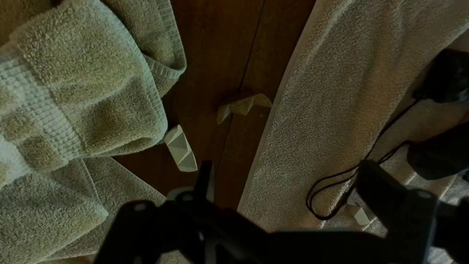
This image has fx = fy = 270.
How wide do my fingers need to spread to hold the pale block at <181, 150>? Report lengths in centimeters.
2.7 centimeters.

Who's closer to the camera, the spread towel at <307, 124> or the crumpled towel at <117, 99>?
The crumpled towel.

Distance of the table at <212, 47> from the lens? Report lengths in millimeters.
326 millimeters.

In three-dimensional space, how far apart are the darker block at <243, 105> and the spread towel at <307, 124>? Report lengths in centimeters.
11.3 centimeters.

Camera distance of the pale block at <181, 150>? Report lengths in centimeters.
35.9 centimeters.

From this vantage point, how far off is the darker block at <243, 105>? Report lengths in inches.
13.7 inches.

